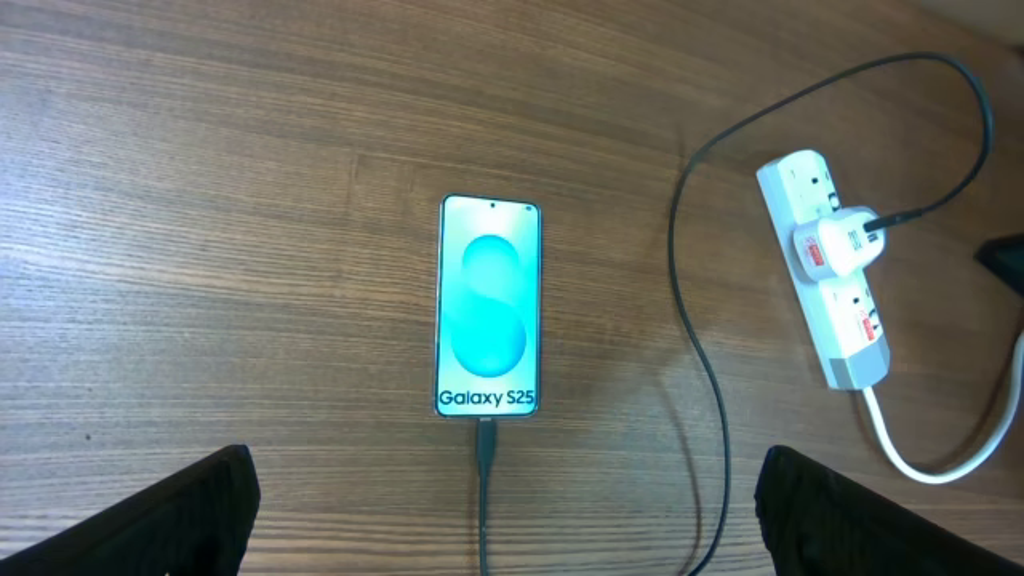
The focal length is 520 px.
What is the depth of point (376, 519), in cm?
31.5
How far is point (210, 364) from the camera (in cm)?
29.5
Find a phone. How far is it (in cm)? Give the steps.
Location: (488, 250)
Opposite edges: (488, 199), (488, 416)
Size in pixels = 416 - 199 = 217 px
Real size: about 14.5 cm
Depth = focal length * real size / size in pixels = 520 * 14.5 / 217 = 34.7 cm
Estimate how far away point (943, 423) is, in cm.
49.4
